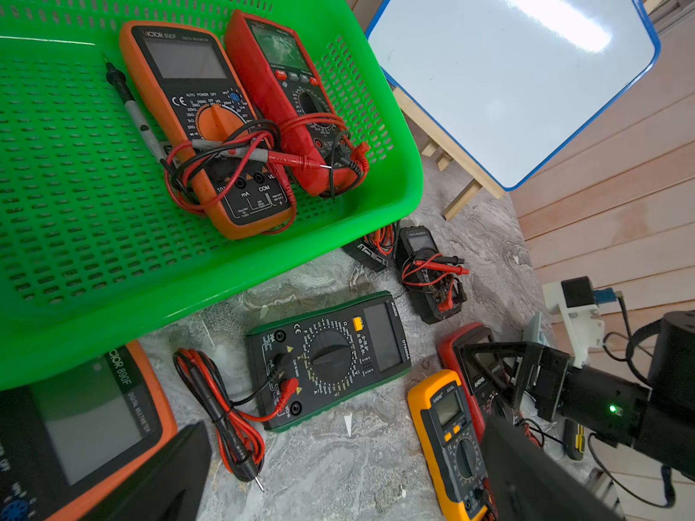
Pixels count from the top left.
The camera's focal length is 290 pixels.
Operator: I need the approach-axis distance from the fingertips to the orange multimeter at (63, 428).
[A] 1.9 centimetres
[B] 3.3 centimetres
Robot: B
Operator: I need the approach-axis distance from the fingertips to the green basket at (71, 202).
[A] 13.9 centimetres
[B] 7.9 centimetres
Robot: A
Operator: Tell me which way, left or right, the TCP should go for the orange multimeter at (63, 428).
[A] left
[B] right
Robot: A
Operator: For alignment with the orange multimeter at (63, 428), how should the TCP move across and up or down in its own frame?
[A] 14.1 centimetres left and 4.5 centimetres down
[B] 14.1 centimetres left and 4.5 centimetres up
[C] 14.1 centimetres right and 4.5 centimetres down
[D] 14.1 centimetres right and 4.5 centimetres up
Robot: A
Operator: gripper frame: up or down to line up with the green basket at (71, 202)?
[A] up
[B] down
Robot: A
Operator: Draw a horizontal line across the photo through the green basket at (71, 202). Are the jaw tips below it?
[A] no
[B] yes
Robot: B
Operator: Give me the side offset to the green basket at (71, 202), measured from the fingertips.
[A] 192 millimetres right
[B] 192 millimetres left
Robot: B
